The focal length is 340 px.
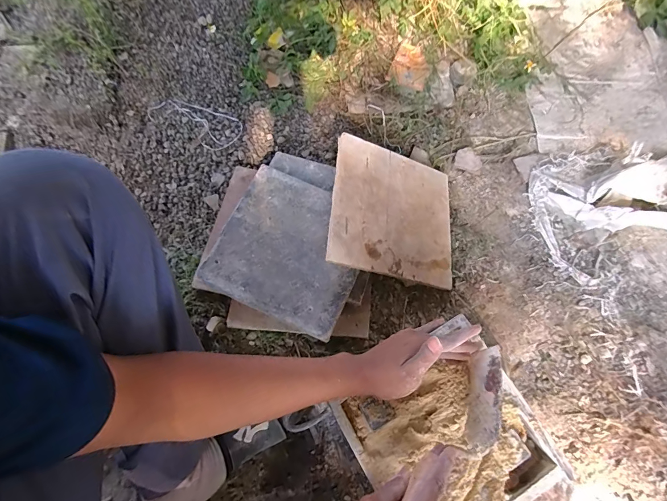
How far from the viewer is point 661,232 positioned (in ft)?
2.229

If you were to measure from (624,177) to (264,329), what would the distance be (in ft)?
2.425

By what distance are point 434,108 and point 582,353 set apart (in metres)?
0.565

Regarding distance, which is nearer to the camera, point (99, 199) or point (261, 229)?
point (99, 199)

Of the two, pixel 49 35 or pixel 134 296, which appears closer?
pixel 134 296

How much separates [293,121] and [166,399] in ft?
2.005

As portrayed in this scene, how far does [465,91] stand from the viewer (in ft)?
2.573

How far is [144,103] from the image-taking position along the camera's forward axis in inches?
29.36

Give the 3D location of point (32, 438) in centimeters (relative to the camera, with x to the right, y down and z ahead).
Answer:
(-20.3, 12.7, 23.2)

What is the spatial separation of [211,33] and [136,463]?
2.767 feet

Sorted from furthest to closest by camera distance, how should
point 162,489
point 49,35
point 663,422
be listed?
point 49,35
point 663,422
point 162,489

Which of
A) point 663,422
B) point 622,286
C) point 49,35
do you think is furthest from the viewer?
point 49,35

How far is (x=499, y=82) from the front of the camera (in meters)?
0.787

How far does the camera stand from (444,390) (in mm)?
458

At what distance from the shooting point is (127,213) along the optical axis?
33.4 centimetres

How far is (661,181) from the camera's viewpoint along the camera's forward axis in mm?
667

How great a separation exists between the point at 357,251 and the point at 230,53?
56.5cm

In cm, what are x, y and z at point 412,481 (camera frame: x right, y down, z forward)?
(8.3, 24.4, 36.2)

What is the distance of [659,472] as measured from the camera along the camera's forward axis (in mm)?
539

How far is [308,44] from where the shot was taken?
77.7 centimetres

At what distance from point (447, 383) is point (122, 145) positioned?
2.534 ft

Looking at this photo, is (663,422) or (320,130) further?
(320,130)

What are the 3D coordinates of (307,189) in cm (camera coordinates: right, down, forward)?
(-4.9, -11.4, 63.9)
